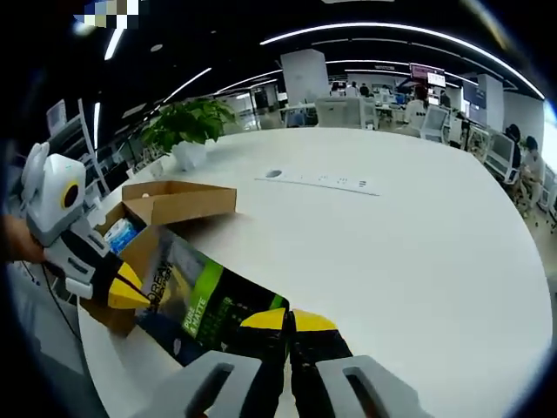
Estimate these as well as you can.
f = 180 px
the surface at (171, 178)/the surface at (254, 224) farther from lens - the surface at (171, 178)
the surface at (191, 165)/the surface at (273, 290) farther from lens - the surface at (191, 165)
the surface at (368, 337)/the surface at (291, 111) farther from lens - the surface at (291, 111)
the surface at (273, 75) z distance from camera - 178 inches
